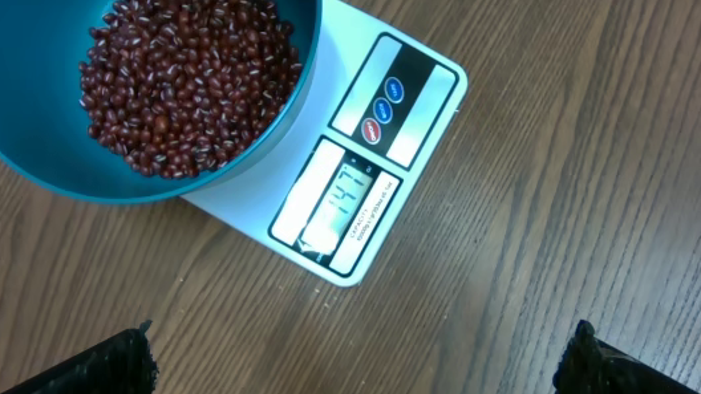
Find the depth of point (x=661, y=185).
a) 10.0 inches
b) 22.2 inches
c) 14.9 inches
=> a
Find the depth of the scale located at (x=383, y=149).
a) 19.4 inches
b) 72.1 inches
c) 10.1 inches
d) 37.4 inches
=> c
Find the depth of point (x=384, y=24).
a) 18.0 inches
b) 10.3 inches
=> b
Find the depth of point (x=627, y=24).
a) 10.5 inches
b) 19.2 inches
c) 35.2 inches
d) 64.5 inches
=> a
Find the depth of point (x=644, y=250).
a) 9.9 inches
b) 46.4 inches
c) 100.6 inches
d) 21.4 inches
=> a
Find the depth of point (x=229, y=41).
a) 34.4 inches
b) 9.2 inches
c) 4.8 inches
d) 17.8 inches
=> b
